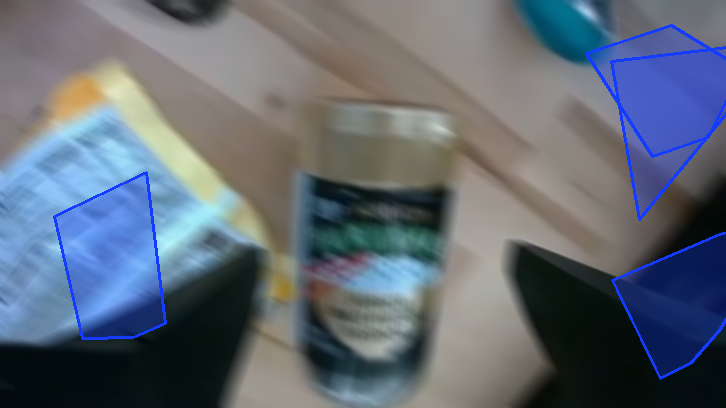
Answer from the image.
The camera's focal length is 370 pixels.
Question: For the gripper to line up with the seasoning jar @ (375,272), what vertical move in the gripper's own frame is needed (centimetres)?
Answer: 1.0 centimeters down

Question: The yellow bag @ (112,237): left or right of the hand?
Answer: left

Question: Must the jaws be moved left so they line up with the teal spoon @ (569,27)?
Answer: no

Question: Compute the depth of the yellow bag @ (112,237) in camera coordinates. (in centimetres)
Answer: around 13.6 centimeters

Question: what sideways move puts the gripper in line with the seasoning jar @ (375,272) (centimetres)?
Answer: 0.6 centimeters left

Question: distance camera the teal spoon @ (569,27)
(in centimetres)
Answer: around 13.8 centimeters

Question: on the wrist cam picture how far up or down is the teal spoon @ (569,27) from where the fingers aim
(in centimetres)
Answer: 6.9 centimeters up

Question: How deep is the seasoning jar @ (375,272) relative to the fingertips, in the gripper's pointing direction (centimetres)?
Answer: around 1.2 centimeters

